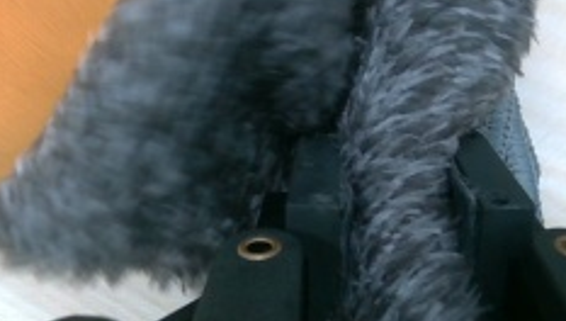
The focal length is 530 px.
**Question:** what's the real distance the spot at x=52, y=166 to the spot at x=455, y=249
**Answer:** Approx. 7 centimeters

**Question:** Need depth of the spot at x=93, y=181 from the camera.
**Answer:** Approx. 9 centimeters

**Question:** What depth does the camera see the spot at x=358, y=312 at?
**Answer:** Approx. 8 centimeters

